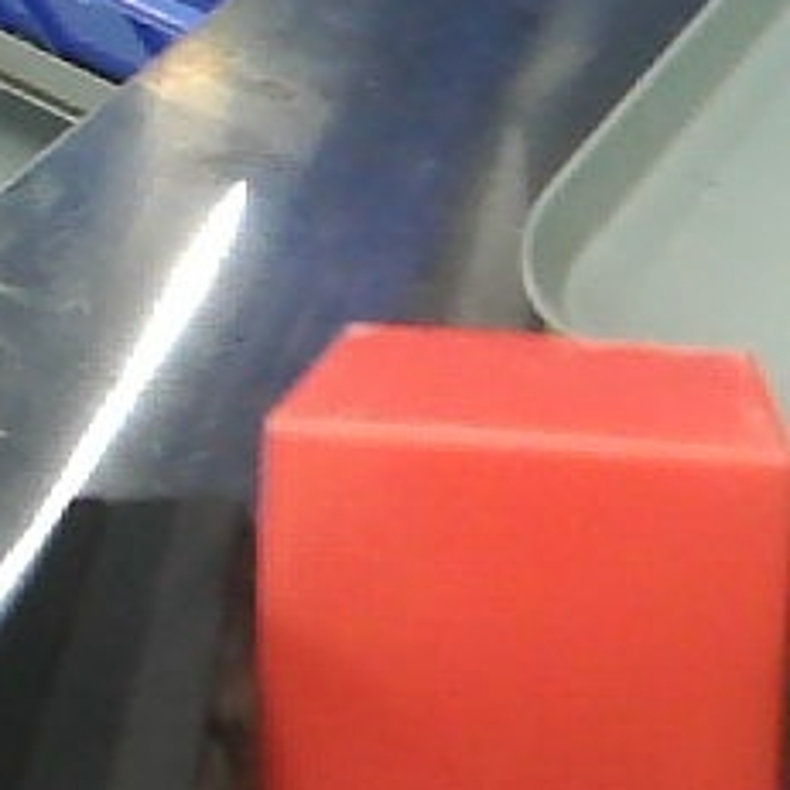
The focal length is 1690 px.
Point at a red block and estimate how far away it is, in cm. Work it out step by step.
Position in the image: (528, 538)
Endpoints: (263, 625), (785, 661)
Apparent size = √((785 - 263)² + (661 - 625)²) = 523 px
True size ≈ 3.2 cm
Distance = focal length · true size / apparent size = 1690 · 3.2 / 523 = 10.3 cm
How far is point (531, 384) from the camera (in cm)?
10.9
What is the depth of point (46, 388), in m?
0.376
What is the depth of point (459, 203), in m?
0.399
